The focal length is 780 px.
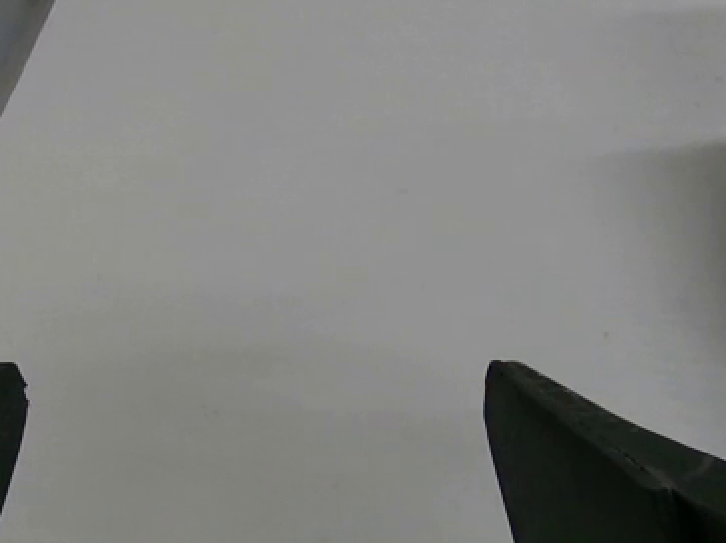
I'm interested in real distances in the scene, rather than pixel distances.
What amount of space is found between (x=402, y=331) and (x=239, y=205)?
11.0 cm

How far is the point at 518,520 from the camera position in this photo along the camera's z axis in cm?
13.4

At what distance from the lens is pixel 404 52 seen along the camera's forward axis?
432 millimetres

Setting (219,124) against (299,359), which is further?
(219,124)

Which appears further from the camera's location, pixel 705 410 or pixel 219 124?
pixel 219 124

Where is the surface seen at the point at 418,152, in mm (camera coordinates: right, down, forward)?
(27, -59, 393)

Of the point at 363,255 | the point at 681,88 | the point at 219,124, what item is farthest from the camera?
the point at 219,124

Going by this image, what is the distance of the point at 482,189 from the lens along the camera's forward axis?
0.376m

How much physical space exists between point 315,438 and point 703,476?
23.9 centimetres

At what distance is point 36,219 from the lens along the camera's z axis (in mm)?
404

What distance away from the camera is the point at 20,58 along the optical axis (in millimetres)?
490

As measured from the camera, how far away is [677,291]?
334 mm

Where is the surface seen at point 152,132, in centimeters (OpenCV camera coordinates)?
(-11.8, -7.8, 42.7)

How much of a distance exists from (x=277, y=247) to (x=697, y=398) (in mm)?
189

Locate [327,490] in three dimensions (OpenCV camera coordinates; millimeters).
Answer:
(-15, 87, 306)

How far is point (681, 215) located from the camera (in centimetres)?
35.4

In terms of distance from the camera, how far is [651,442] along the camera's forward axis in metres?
0.104

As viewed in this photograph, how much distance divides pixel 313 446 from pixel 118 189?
0.603 ft

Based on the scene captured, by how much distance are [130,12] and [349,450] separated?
32.7 centimetres

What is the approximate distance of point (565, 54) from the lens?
415 mm

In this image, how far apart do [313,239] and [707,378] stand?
0.579 feet

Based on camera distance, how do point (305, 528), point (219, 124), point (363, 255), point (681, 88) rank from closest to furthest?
point (305, 528)
point (363, 255)
point (681, 88)
point (219, 124)

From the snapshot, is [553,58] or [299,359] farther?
[553,58]
